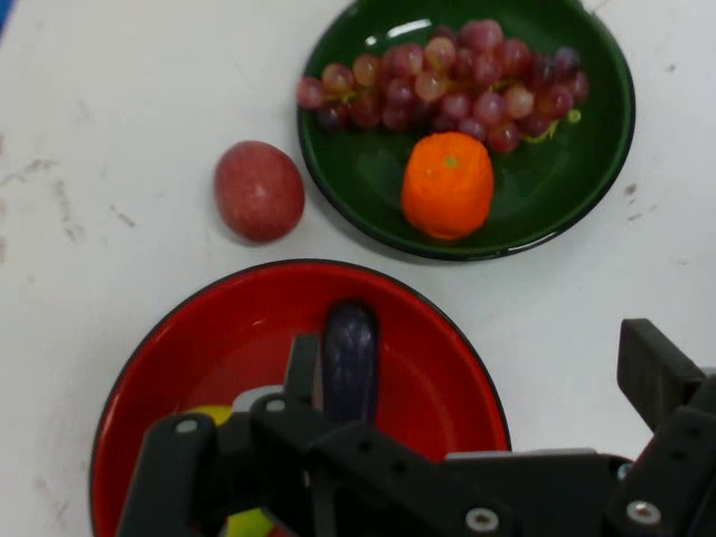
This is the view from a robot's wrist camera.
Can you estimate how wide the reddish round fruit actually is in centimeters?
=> roughly 5.6 centimetres
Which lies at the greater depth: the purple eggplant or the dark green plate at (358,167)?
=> the dark green plate
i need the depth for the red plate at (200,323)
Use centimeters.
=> roughly 42.6 centimetres
